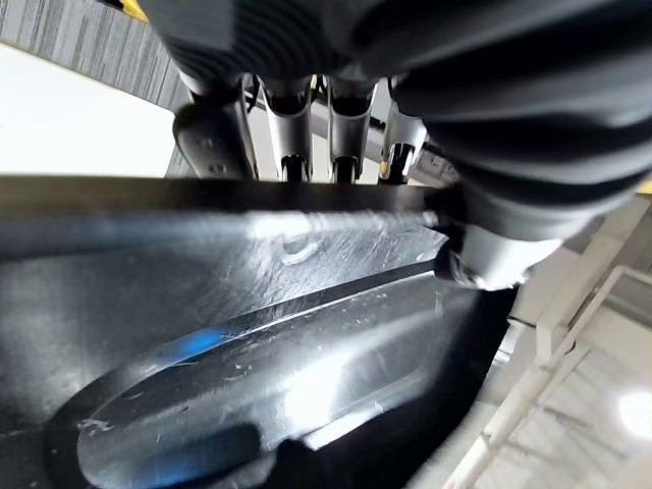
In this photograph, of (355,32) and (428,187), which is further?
(428,187)

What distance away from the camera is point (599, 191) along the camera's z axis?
0.054 metres

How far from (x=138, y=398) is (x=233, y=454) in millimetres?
56

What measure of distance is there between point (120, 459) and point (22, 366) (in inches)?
2.27

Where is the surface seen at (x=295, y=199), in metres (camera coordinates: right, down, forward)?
(-0.010, -0.014, 0.077)

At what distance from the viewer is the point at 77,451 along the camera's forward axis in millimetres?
96

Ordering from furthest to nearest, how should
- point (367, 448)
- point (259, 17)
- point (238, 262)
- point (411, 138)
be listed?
point (367, 448) > point (411, 138) > point (238, 262) > point (259, 17)

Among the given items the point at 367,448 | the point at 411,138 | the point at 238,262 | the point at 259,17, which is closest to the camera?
the point at 259,17

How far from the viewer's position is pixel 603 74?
0.045 m

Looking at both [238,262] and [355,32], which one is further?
[238,262]

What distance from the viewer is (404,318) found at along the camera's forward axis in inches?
5.75

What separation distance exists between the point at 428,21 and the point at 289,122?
0.082m

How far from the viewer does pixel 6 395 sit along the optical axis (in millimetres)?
74

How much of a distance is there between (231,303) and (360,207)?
0.152 feet

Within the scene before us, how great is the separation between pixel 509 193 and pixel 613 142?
0.060ft

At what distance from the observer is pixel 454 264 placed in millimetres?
95

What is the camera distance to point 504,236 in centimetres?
6.5

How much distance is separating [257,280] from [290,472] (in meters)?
0.111

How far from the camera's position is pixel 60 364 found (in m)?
0.076

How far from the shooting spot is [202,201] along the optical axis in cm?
6.7

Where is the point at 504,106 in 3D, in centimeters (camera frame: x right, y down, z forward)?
(2.9, -2.5, 5.2)

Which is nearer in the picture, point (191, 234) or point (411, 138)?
point (191, 234)

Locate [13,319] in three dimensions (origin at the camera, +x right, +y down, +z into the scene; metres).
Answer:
(-0.070, 0.014, 0.067)
